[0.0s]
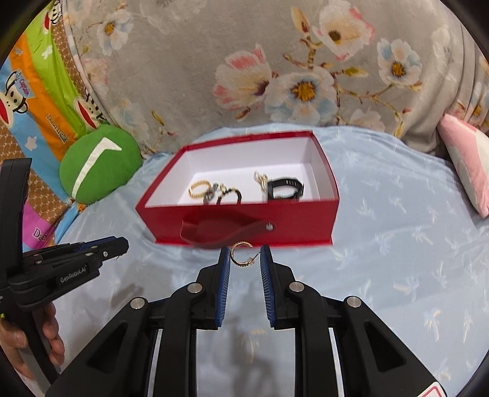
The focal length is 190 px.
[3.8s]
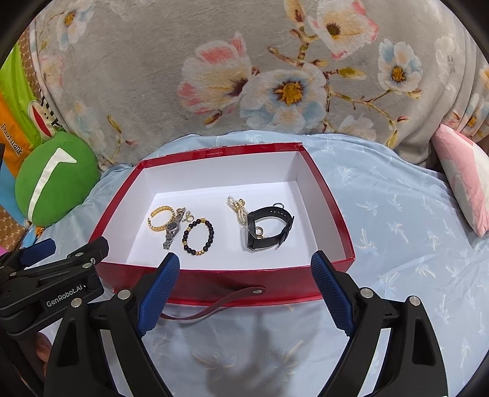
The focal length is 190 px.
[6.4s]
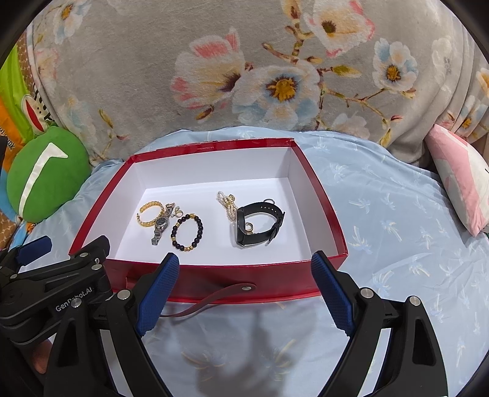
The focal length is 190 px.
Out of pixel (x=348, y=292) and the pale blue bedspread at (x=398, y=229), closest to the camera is pixel (x=348, y=292).
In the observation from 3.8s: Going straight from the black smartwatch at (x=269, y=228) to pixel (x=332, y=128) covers thirty-five centimetres.
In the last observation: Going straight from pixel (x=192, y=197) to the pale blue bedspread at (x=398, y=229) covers forty centimetres.
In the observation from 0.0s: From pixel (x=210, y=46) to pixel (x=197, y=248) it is forty-nine centimetres.
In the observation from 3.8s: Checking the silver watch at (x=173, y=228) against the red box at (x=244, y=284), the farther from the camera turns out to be the silver watch.
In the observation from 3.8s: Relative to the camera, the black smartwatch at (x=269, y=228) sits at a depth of thirty centimetres.
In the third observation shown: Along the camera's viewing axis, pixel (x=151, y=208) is thirty-four centimetres out.
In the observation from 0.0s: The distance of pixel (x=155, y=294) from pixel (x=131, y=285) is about six centimetres.
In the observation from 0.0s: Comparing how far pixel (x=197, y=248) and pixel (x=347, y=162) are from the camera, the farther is pixel (x=347, y=162).
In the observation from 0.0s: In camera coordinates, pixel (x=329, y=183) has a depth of twenty-eight centimetres.
